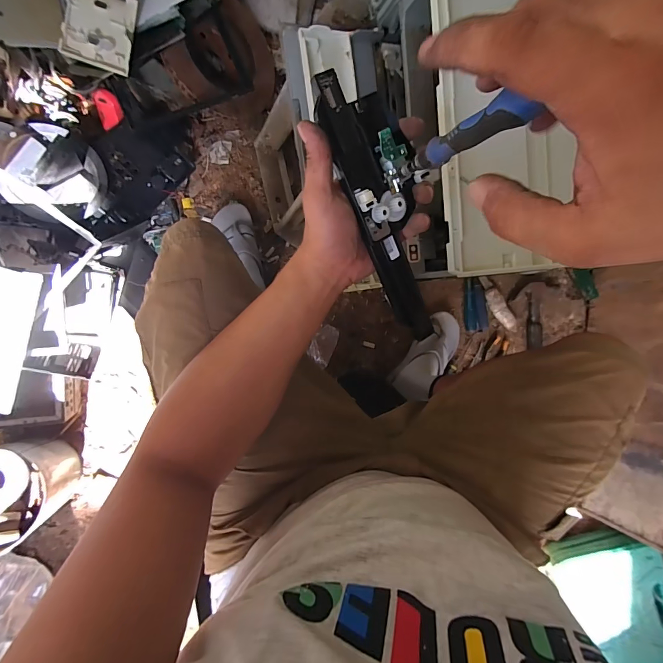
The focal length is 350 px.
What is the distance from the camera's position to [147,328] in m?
0.336

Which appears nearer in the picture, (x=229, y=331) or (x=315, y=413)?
(x=229, y=331)

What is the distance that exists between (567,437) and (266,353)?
376 millimetres

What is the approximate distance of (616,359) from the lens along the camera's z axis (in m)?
0.448

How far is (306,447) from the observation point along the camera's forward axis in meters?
0.390

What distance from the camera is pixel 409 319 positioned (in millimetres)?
327

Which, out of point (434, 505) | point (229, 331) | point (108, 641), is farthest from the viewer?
point (434, 505)

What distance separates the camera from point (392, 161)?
27.8cm

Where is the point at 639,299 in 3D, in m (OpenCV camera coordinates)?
(0.748, -0.081, 0.888)

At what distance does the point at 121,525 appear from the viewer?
0.231 meters

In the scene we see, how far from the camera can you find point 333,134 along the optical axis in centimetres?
26.5

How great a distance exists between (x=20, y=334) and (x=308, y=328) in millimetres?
479

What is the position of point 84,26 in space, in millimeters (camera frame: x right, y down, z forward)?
(-373, -459, 490)

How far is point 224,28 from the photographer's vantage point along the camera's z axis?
24.54 inches

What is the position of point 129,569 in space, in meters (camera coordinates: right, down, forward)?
(-0.118, 0.137, 0.208)

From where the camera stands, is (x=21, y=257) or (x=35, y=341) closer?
(x=35, y=341)

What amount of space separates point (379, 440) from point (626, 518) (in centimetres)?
83.7

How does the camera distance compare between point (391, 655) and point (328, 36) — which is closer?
point (391, 655)

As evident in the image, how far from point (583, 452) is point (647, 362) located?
629 millimetres

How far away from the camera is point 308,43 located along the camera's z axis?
1.395ft

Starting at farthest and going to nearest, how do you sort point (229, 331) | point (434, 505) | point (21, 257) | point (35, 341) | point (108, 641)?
point (21, 257), point (35, 341), point (434, 505), point (229, 331), point (108, 641)

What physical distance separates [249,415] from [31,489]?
56.0 cm

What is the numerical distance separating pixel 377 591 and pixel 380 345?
65.7 cm
